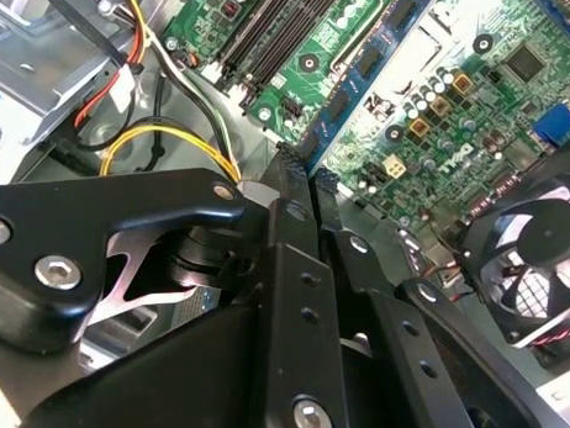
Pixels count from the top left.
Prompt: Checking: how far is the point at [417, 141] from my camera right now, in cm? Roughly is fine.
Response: 33

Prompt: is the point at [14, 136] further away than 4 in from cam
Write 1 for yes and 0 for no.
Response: 1

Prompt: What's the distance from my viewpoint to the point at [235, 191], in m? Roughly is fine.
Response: 0.12

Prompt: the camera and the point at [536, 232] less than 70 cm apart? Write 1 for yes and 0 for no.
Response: 1

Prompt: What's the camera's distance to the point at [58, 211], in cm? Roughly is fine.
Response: 8

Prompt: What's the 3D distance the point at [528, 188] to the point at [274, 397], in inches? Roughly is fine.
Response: 11

